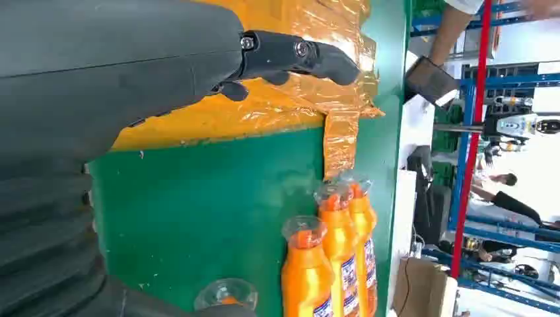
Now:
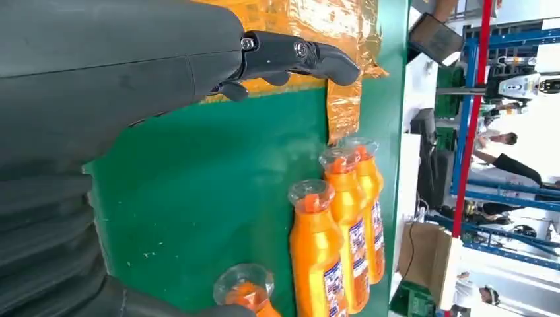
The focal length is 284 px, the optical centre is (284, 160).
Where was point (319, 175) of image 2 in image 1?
[313, 211]
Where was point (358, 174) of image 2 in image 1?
[352, 211]
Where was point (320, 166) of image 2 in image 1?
[315, 202]
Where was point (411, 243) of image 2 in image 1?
[407, 280]
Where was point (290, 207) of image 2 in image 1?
[284, 241]
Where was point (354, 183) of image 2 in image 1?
[348, 220]
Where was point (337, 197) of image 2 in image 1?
[329, 234]
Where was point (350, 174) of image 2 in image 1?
[344, 211]
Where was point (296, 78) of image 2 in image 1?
[295, 119]
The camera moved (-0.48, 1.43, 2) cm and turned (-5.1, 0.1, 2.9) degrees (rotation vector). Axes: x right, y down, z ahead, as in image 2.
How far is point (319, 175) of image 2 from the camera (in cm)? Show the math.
Match in image 1: (313, 211)
Lens distortion: small
Without the rotation = (313, 211) rotated by (5.1, -0.1, -2.9) degrees = (314, 184)
Parallax in y = 184 - 175 = 9 px, too small to triangulate
Estimated depth: about 45.5 cm
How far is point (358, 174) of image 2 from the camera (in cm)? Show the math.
Match in image 1: (352, 211)
Lens distortion: small
Without the rotation = (352, 211) rotated by (5.1, -0.1, -2.9) degrees = (353, 182)
Parallax in y = 182 - 174 = 8 px, too small to triangulate
Estimated depth: about 47.8 cm
